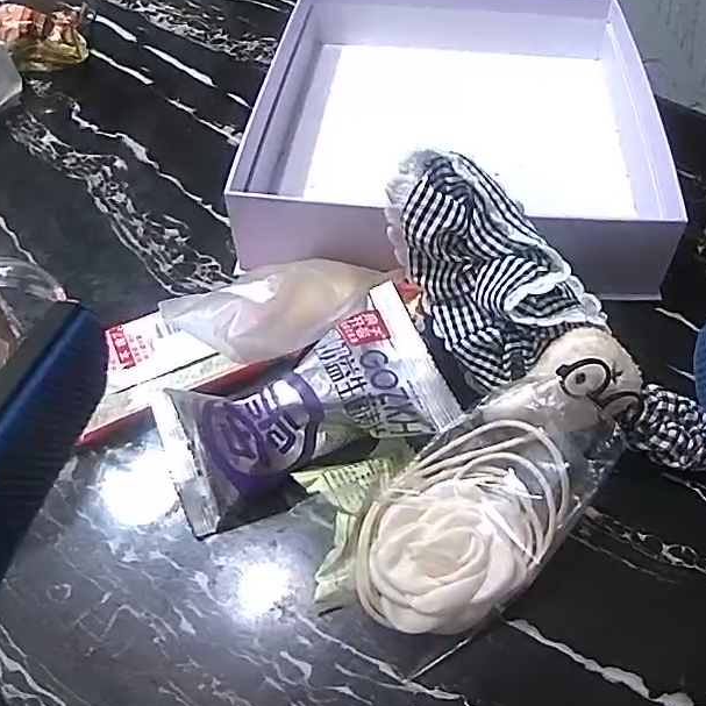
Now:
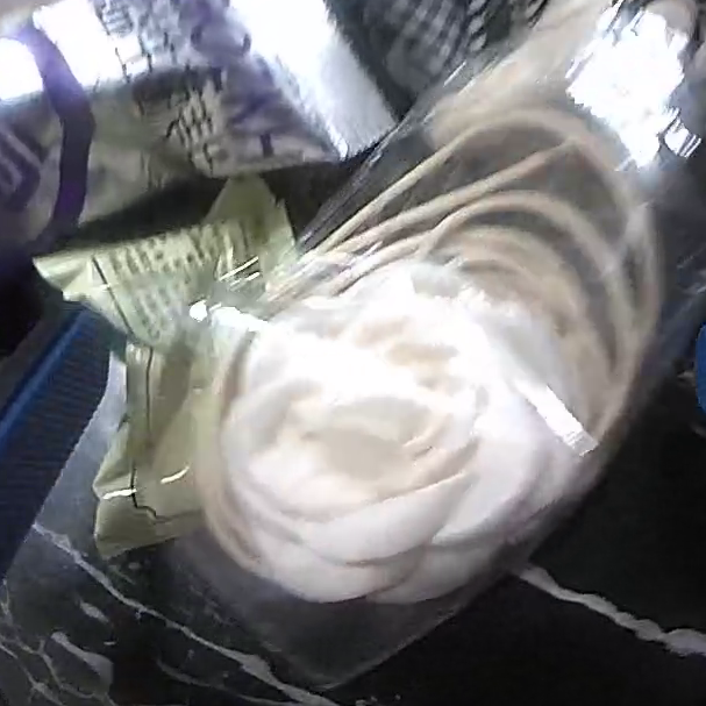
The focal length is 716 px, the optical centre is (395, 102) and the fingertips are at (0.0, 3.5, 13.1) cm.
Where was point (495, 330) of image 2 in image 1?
[495, 510]
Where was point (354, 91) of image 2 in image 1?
[446, 401]
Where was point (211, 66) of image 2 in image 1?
[380, 394]
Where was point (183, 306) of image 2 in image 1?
[364, 495]
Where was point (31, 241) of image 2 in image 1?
[290, 466]
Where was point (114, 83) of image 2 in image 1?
[335, 400]
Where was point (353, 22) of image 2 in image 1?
[446, 364]
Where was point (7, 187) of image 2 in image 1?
[281, 443]
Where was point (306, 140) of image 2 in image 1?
[424, 424]
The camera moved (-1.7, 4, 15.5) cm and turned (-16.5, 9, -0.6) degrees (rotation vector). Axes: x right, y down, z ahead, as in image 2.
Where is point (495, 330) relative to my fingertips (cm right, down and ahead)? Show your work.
Same point in image 1: (495, 510)
Lens distortion: too large to triangulate
Depth ≈ 9.6 cm
Right of the camera ≈ 1.4 cm
Down from the camera ≈ 3.2 cm
Offset = (right, down, depth) - fingertips = (1.4, 3.2, 9.6) - (0.0, 3.5, 13.1) = (1.4, -0.3, -3.5) cm
Between the fingers? maybe
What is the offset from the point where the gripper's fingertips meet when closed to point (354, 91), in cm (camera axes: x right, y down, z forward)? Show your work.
Same point in image 1: (446, 401)
Lens distortion: too large to triangulate
Depth ≈ 13.0 cm
Right of the camera = (x - centre x) × depth / focal length = (354 - 395) × 13.0 / 716 = -0.7 cm
Down from the camera = (y - centre y) × depth / focal length = (91 - 102) × 13.0 / 716 = -0.2 cm
Offset = (right, down, depth) - fingertips = (-0.7, -0.2, 13.0) - (0.0, 3.5, 13.1) = (-0.7, -3.7, -0.1) cm
Between the fingers? no
